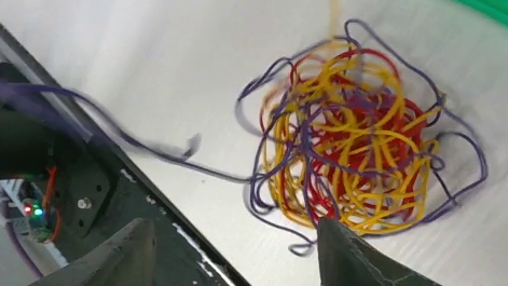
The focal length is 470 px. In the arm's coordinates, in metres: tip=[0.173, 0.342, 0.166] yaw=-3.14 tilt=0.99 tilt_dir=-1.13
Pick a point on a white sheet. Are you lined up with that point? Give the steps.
White sheet: at (153, 3)
Where the gripper would land, going straight down: (364, 196)
Error right in the image: about -0.175 m
Error up in the image: about 0.143 m
Image right, in the arm's axes = (cos(yaw), sin(yaw)) = (cos(-3.14), sin(-3.14)) = (-1.000, -0.002)
Image up, in the arm's axes = (-sin(yaw), cos(yaw)) = (0.002, -1.000)
Move = error right * image right + error up * image up = -0.175 * (-1.000, -0.002) + 0.143 * (0.002, -1.000) = (0.175, -0.143) m
New position = tip + move = (0.173, 0.342) + (0.175, -0.143) = (0.348, 0.199) m
Distance to move = sqrt(0.175^2 + (-0.143)^2) = 0.226 m
Lined up (within 0.02 m)? 0.226 >= 0.02, so no
